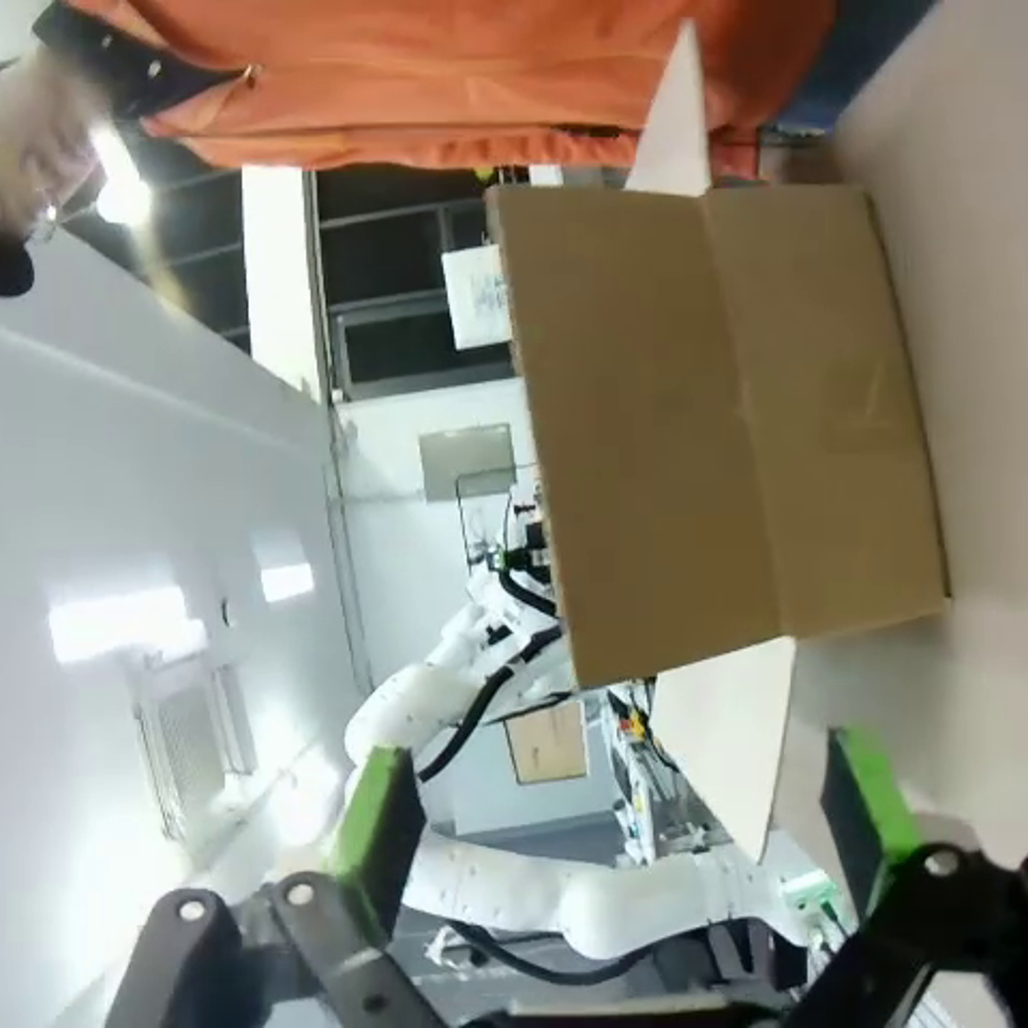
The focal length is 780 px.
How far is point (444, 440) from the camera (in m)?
5.38
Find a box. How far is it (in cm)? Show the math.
Location: (709, 341)
Edge pixels: (684, 197), (764, 640)
Apparent size = √((764 - 684)² + (640 - 197)²) = 450 px
True size ≈ 23.8 cm
Distance = focal length · true size / apparent size = 780 · 23.8 / 450 = 41.3 cm
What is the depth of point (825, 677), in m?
0.61
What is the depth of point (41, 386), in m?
2.09
